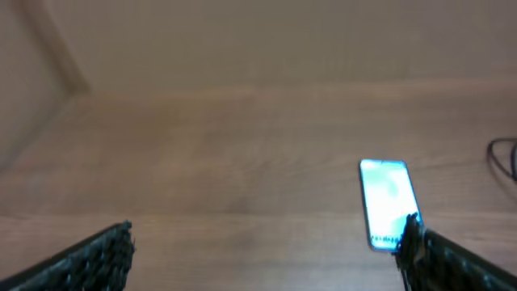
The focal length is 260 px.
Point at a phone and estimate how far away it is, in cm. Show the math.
Position in the image: (390, 203)
Edges: (364, 207), (416, 200)
Size in the image = sqrt((416 - 364)**2 + (207 - 200)**2) = 52 px
Physical size ~ 7.9 cm
Depth = focal length * physical size / size in the image = 260 * 7.9 / 52 = 39.5 cm
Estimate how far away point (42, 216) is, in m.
0.436
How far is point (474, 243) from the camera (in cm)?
34.8
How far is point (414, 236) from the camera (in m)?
0.086
